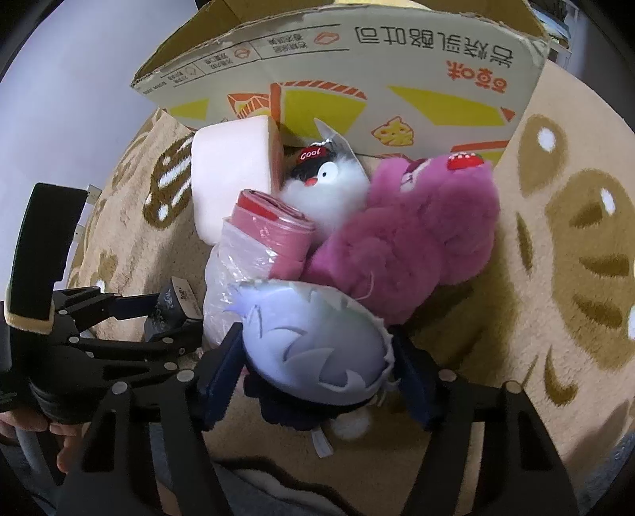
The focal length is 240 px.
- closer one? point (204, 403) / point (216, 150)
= point (204, 403)
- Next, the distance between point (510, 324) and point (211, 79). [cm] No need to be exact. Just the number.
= 22
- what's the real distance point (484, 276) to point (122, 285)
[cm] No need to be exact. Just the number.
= 35
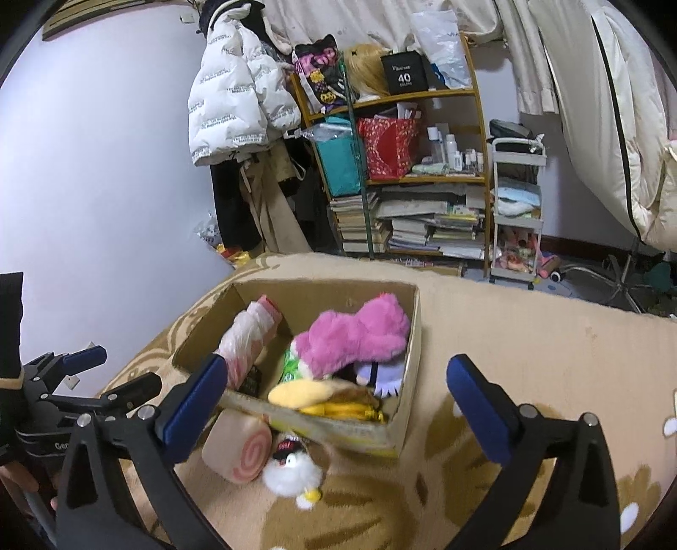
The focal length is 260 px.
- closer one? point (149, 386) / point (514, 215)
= point (149, 386)
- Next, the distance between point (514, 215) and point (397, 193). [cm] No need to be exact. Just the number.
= 51
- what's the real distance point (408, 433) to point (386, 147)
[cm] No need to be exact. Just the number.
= 92
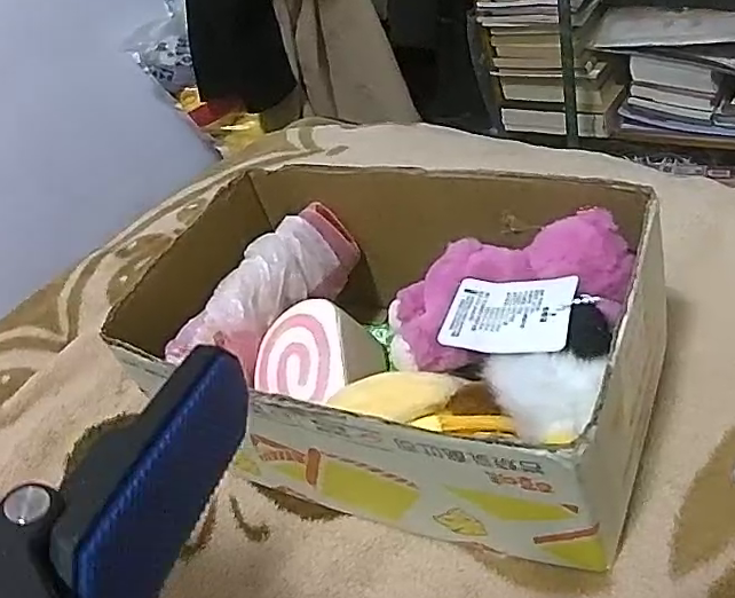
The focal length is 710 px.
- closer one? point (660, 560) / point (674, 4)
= point (660, 560)
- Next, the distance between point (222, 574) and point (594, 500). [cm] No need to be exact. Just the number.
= 21
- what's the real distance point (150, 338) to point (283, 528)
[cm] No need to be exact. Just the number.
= 12
